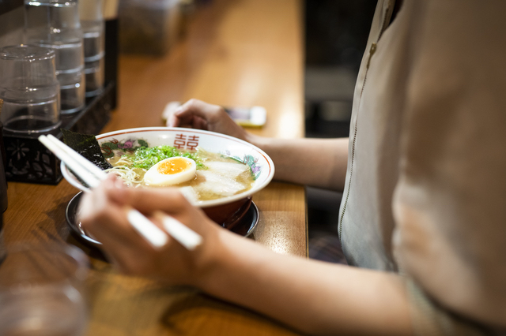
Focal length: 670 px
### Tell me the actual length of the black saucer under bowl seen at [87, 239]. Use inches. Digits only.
7.4

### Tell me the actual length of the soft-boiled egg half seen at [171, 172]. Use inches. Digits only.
2.1

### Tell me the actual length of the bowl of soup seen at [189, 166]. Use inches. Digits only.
8.4

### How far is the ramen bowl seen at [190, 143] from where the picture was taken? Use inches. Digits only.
29.7

